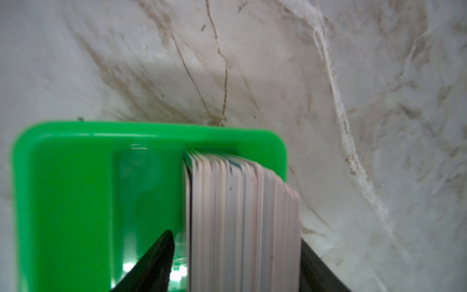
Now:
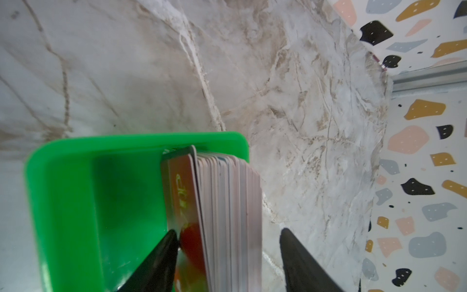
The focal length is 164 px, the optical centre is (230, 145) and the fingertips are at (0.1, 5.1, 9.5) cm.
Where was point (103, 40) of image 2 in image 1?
[254, 42]
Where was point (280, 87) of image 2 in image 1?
[416, 82]
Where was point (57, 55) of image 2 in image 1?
[223, 57]
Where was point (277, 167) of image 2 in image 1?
[404, 179]
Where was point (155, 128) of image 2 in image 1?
[285, 122]
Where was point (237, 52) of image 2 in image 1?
[369, 43]
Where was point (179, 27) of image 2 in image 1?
[314, 23]
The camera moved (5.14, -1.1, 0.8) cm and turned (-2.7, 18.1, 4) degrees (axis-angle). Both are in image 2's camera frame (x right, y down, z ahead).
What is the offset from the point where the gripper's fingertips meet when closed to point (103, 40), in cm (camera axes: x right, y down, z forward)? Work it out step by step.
Same point in image 1: (254, 42)
Lens distortion: small
Corrected for the turn = (254, 42) rotated by (2.7, -18.1, -4) degrees = (194, 30)
Disparity in x = 194 − 103 = 91 px
Pixels from centre = 194 − 230 = -36 px
Depth = (focal length × move right − pixels from centre × move ahead) ÷ disparity = (164 × 5.14 − (-36) × 0.8) ÷ 91 = (842.96 − (-28.8)) ÷ 91 = 871.76 ÷ 91 = 9.6 cm
Right of the camera ≈ -7.5 cm
Down from the camera ≈ -5.7 cm
From the fingertips = (right, down, depth) − fingertips = (-7.5, -5.7, 9.6) − (0.1, 5.1, 9.5) = (-7.6, -10.8, 0.1) cm
Would the fingertips close on that exact spot? no
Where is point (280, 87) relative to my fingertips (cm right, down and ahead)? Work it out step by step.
Same point in image 1: (416, 82)
Lens distortion: small
Corrected for the turn = (416, 82) rotated by (2.7, -18.1, -4) degrees = (325, 80)
Disparity in x = 325 − 280 = 45 px
Pixels from centre = 325 − 230 = 95 px
Depth = (focal length × move right − pixels from centre × move ahead) ÷ disparity = (164 × 5.14 − 95 × 0.8) ÷ 45 = (842.96 − 76) ÷ 45 = 766.96 ÷ 45 = 17.0 cm
Right of the camera ≈ 5.3 cm
Down from the camera ≈ -5.5 cm
From the fingertips = (right, down, depth) − fingertips = (5.3, -5.5, 17.0) − (0.1, 5.1, 9.5) = (5.2, -10.6, 7.5) cm
Would the fingertips close on that exact spot? no
